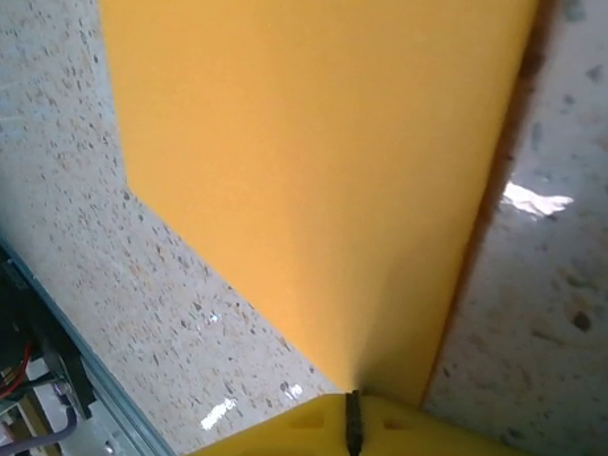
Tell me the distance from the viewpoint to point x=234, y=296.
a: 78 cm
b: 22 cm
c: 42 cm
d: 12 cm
d: 12 cm
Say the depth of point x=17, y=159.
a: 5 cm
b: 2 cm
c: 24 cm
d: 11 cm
c: 24 cm
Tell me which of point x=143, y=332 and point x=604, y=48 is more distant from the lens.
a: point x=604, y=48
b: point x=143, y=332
b: point x=143, y=332
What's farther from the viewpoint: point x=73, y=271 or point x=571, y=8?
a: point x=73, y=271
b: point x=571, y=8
a: point x=73, y=271
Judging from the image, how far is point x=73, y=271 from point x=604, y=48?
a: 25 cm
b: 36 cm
a: 25 cm
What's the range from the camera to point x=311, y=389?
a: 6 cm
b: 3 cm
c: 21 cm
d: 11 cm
d: 11 cm
